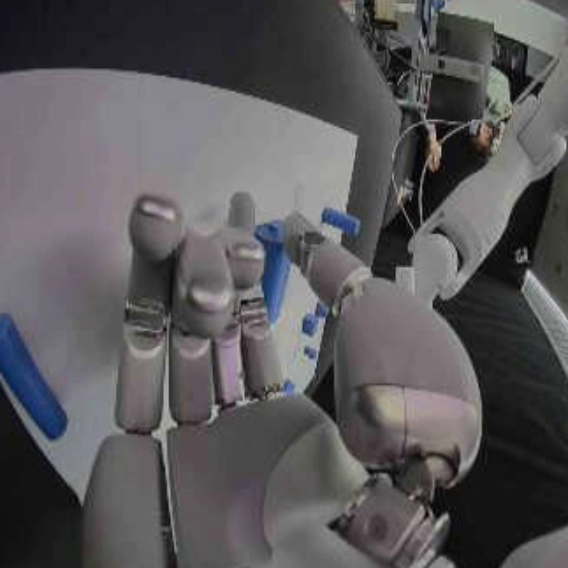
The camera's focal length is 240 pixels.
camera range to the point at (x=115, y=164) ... 3.2 inches.
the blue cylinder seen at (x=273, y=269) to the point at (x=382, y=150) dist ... 16.9 inches.
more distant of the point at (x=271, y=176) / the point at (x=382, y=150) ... The point at (x=382, y=150).
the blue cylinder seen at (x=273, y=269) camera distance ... 6.4 inches.
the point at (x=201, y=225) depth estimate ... 5.3 inches.
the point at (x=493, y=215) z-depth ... 11.6 inches.
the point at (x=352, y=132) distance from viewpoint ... 11.4 inches.
